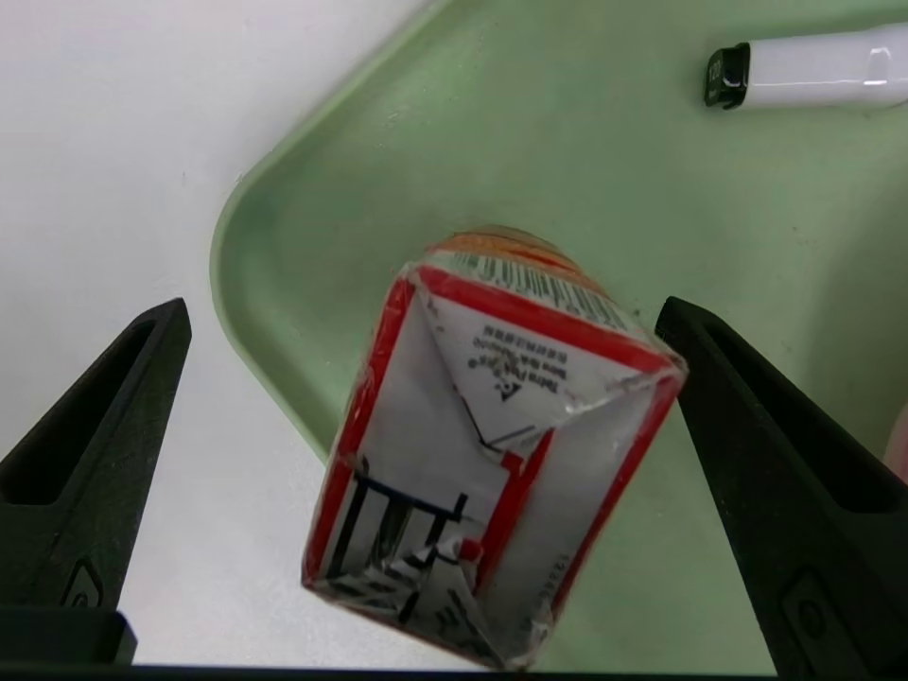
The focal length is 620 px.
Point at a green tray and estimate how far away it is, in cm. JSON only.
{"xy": [609, 151], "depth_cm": 14.9}
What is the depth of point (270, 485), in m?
0.182
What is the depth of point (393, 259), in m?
0.163
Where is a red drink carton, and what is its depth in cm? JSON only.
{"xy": [485, 454], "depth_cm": 7.2}
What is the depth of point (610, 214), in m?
0.151
